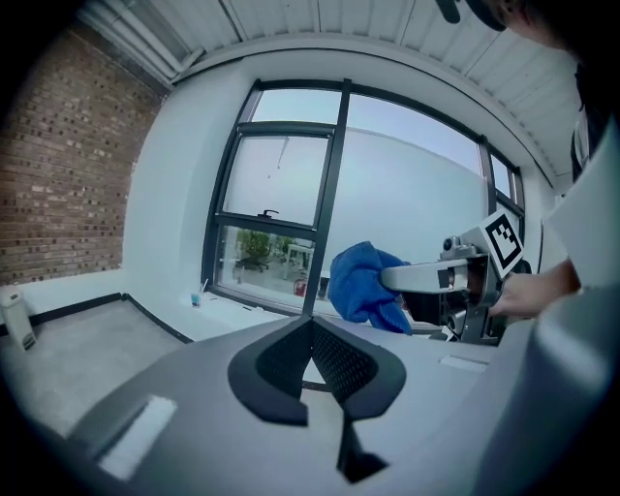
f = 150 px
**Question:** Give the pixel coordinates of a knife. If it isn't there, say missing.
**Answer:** missing

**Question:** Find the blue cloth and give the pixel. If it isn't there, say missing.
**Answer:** <363, 286>

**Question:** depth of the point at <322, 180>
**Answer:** It's 1021 mm away.

